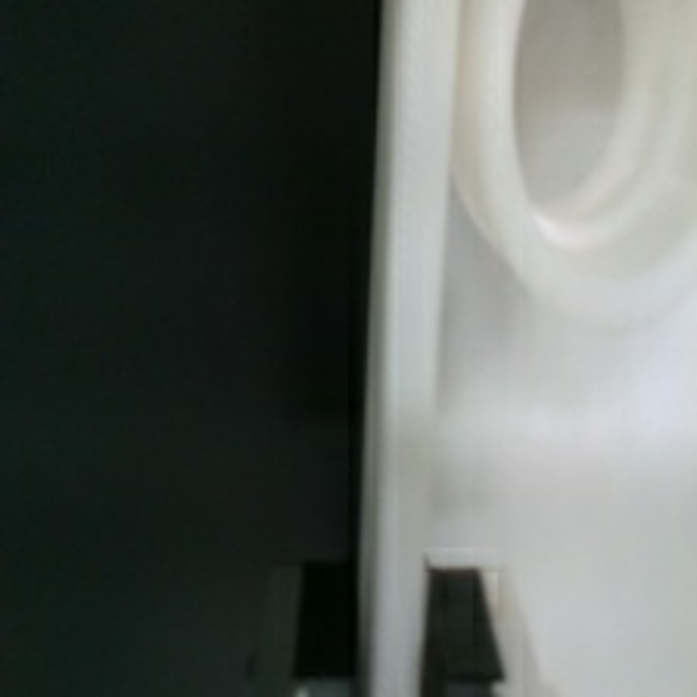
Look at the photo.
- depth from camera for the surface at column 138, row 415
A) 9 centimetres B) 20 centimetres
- A
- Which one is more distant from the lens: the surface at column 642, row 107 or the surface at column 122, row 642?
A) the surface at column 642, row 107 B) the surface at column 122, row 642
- B
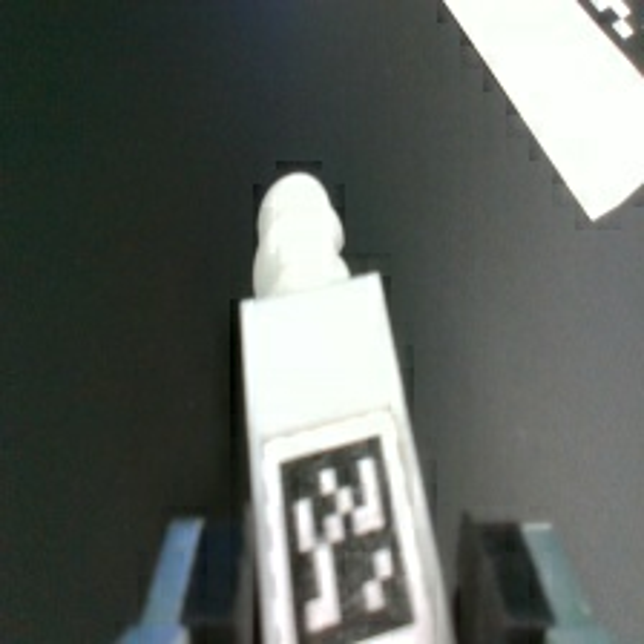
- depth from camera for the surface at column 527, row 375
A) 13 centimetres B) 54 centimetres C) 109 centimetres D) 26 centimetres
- A
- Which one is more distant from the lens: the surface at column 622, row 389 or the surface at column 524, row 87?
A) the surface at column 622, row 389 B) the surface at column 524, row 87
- B
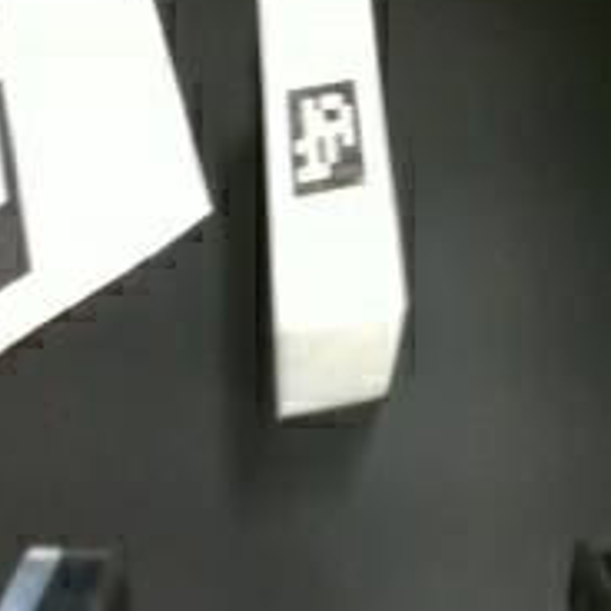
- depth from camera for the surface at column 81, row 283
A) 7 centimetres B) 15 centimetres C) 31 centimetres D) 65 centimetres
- B
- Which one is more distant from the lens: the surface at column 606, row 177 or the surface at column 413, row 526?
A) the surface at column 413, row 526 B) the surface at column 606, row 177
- B
